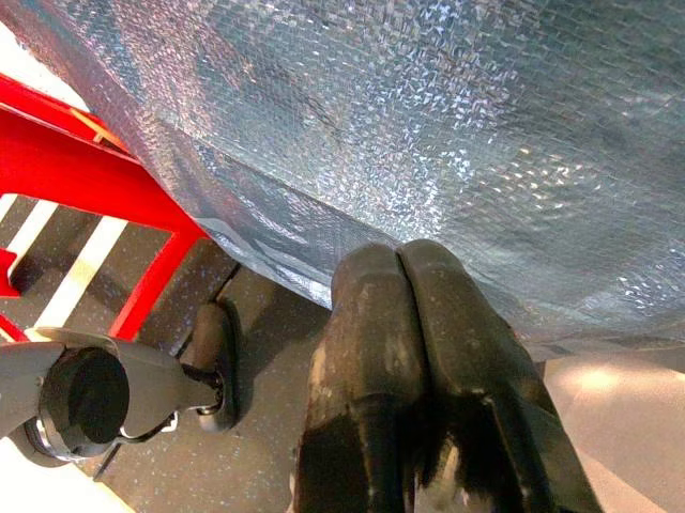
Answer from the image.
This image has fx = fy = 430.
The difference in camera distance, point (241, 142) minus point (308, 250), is -9.8 cm.
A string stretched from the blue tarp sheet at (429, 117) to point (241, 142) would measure 9.0 cm.
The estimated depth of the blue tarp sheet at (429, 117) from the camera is 11.9 cm.
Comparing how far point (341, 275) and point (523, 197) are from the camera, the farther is point (523, 197).
